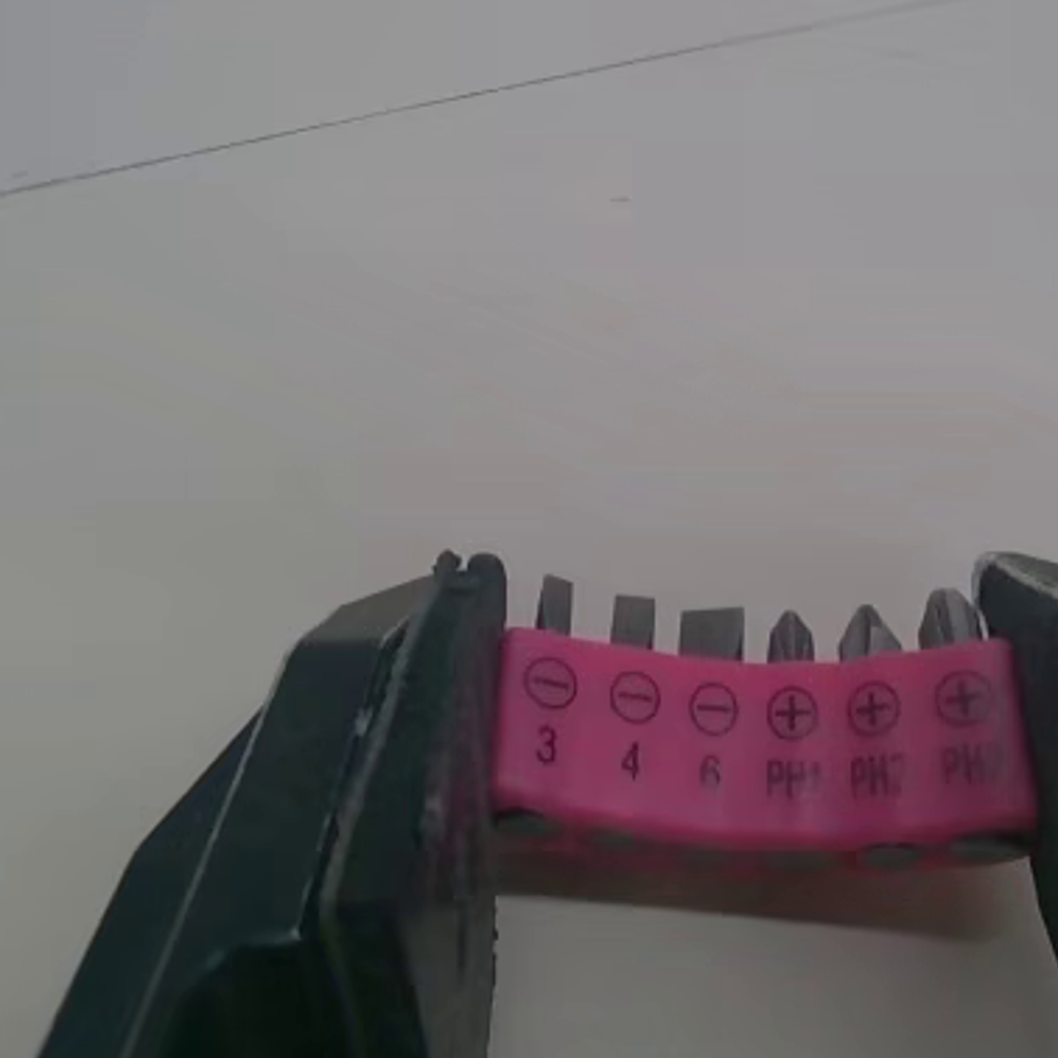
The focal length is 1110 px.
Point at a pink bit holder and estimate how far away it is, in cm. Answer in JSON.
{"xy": [759, 737], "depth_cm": 9.1}
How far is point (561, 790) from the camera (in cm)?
8.8
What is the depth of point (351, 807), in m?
0.061
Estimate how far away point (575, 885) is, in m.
0.094
